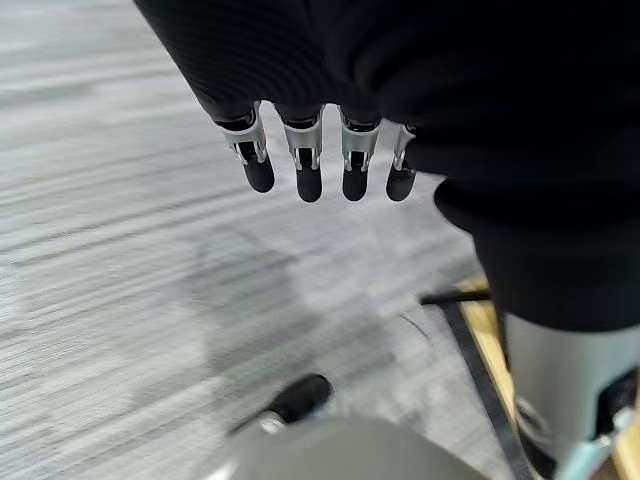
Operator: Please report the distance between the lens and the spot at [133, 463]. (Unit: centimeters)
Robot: Maybe 46.2 cm.
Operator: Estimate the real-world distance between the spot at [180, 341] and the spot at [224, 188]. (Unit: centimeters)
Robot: They're about 29.3 cm apart.
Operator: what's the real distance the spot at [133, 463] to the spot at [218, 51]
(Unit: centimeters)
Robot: I get 58.6 cm.
